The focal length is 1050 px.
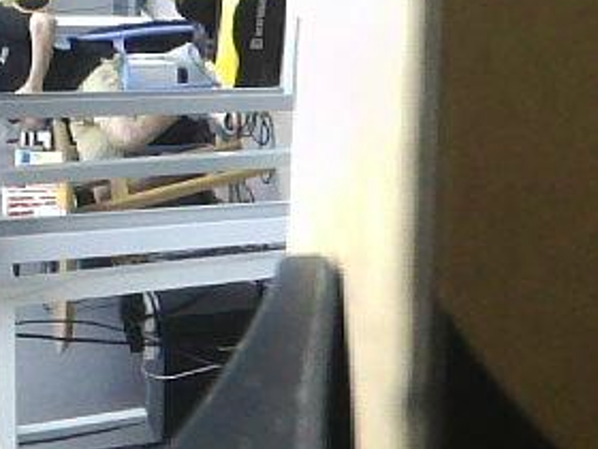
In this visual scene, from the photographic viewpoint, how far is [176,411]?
287.9cm

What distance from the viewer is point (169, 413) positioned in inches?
113.17

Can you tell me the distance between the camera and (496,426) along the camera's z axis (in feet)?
0.274

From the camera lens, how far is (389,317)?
0.098 meters

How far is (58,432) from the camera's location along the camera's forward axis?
10.071 feet

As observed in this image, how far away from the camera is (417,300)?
93 mm

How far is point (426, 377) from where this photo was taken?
0.090 m

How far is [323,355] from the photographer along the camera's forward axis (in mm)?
97

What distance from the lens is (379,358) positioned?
9.6 centimetres
